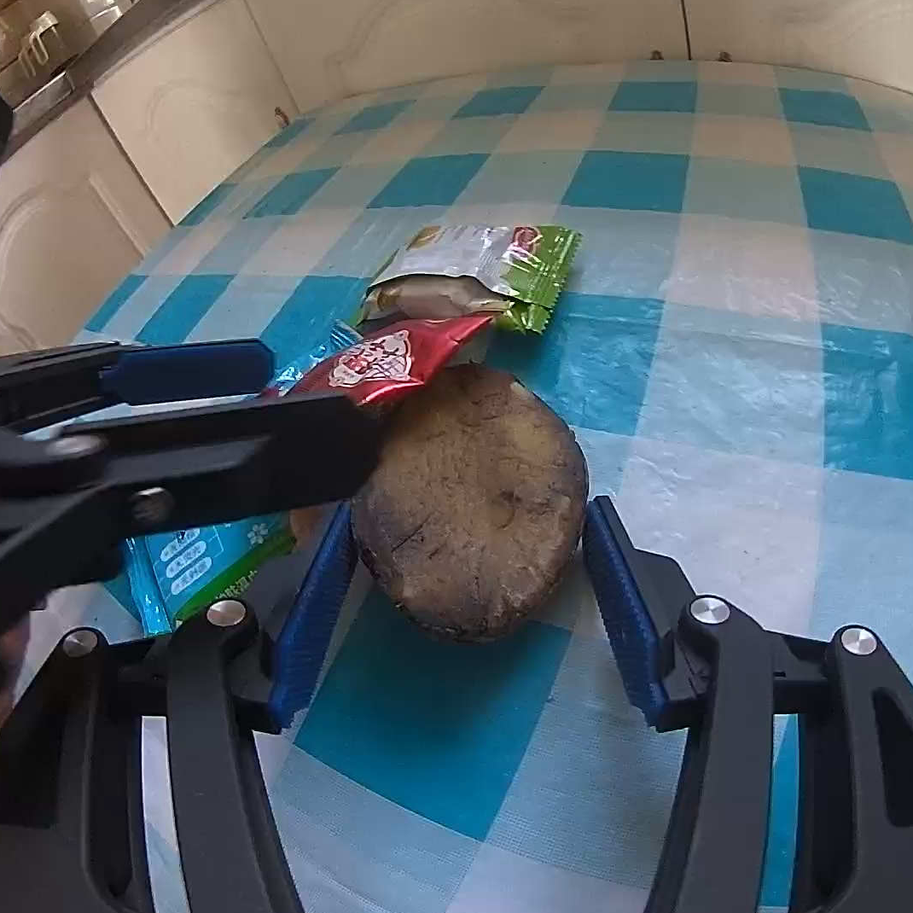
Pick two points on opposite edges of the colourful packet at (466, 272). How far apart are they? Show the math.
Physical span ≈ 6.9 cm
Endpoints: (383, 267), (565, 280)
Span in pixels = √((565 - 383)² + (280 - 267)²) = 182 px
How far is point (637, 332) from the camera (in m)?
0.167
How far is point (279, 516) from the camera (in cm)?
14.1
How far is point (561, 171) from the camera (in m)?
0.247
